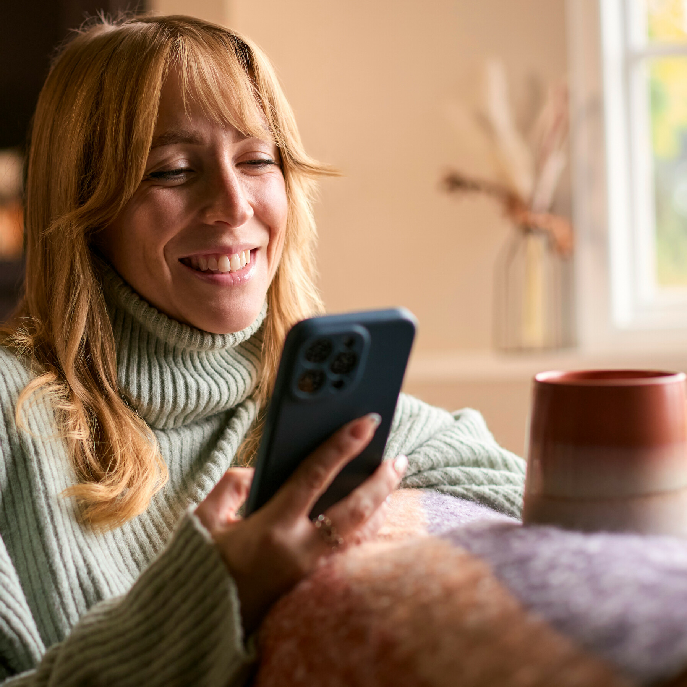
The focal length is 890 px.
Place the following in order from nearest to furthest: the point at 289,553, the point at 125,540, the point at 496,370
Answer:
the point at 289,553
the point at 125,540
the point at 496,370

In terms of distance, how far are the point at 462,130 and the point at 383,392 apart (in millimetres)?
1868

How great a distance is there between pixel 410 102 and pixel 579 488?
6.52ft

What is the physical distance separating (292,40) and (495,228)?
0.75 m

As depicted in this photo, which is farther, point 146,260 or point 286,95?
point 286,95

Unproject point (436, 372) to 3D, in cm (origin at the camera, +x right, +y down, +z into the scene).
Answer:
(24, 7, 228)

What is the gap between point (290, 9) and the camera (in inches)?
95.1

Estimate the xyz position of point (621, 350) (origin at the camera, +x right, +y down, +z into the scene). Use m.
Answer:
(0.73, 0.02, 2.37)

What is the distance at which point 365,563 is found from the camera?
1.87 ft

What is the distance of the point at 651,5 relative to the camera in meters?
2.56

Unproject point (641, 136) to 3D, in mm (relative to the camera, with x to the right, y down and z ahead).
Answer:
(848, -589, 2556)

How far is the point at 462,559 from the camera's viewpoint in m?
0.53

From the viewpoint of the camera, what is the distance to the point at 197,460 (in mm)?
1046

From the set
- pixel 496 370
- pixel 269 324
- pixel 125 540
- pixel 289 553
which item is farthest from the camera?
pixel 496 370

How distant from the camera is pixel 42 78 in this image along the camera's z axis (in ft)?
8.84

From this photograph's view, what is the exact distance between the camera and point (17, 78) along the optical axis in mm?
2762

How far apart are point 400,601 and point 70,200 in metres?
0.71

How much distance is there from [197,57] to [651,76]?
1935 mm

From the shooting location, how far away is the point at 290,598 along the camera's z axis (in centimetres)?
60

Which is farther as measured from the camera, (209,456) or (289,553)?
(209,456)

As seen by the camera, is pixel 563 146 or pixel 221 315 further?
pixel 563 146

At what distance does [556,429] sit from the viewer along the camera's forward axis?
60cm

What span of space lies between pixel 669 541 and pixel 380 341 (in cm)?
23
